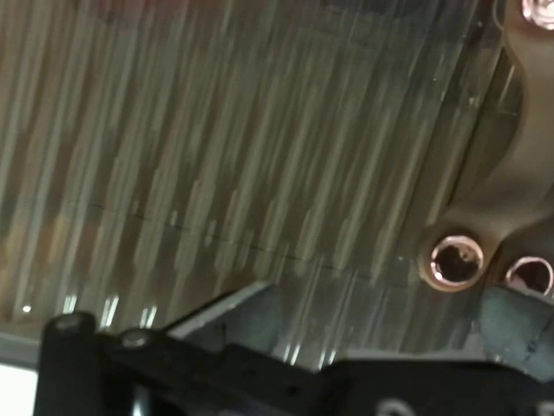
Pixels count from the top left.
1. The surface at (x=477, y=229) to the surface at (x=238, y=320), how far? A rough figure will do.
3 inches
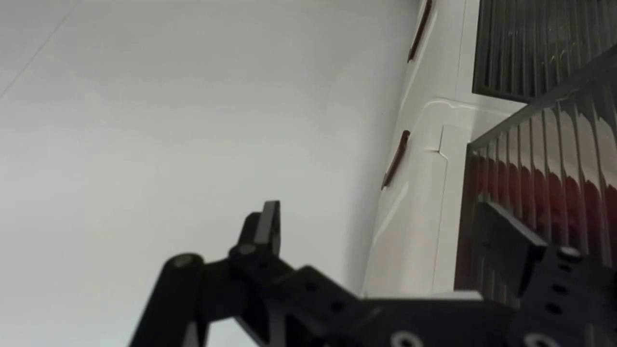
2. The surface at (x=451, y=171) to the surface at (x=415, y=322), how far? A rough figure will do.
10 inches
